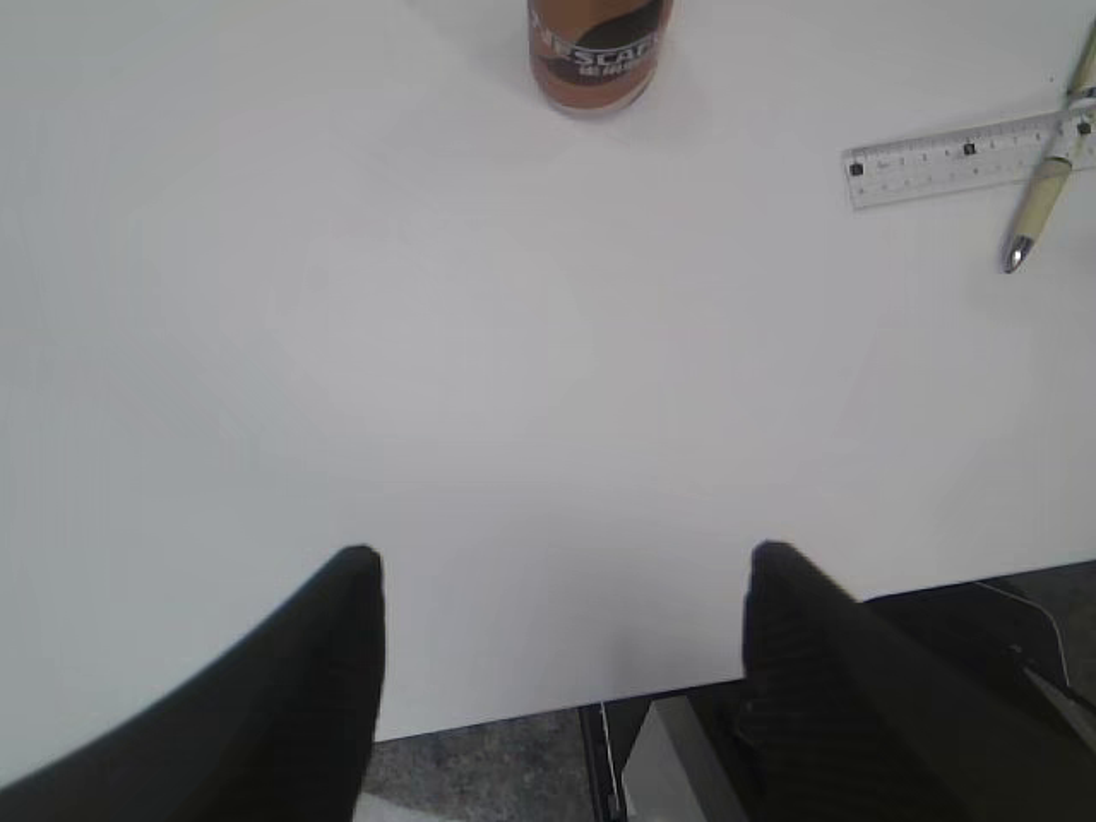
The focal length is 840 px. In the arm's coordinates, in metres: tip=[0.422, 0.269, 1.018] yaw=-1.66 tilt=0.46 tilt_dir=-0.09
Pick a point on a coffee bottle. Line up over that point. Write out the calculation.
Coffee bottle: at (591, 47)
Going straight down, the gripper lands at: (555, 507)
Gap right in the picture ≈ 0.011 m
Gap up in the picture ≈ 0.179 m
Picture right, in the arm's axes = (cos(yaw), sin(yaw)) = (cos(-1.66), sin(-1.66)) = (-0.089, -0.996)
Picture up, in the arm's axes = (-sin(yaw), cos(yaw)) = (0.996, -0.089)
Move = gap right × picture right + gap up × picture up = 0.011 × (-0.089, -0.996) + 0.179 × (0.996, -0.089) = (0.177, -0.027) m
Goal = tip + move = (0.422, 0.269) + (0.177, -0.027) = (0.599, 0.242) m
Length of the move = √(0.177² + (-0.027)²) = 0.179 m
Already lined up (within 0.02 m)? 0.179 ≥ 0.02, so no
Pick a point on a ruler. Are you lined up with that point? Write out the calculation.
Ruler: at (1002, 153)
Going straight down, the gripper lands at: (555, 507)
Gap right in the picture ≈ 0.202 m
Gap up in the picture ≈ 0.164 m
Picture right, in the arm's axes = (cos(yaw), sin(yaw)) = (cos(-1.66), sin(-1.66)) = (-0.089, -0.996)
Picture up, in the arm's axes = (-sin(yaw), cos(yaw)) = (0.996, -0.089)
Move = gap right × picture right + gap up × picture up = 0.202 × (-0.089, -0.996) + 0.164 × (0.996, -0.089) = (0.145, -0.216) m
Goal = tip + move = (0.422, 0.269) + (0.145, -0.216) = (0.567, 0.053) m
Length of the move = √(0.145² + (-0.216)²) = 0.260 m
Lined up (within 0.02 m)? 0.260 ≥ 0.02, so no
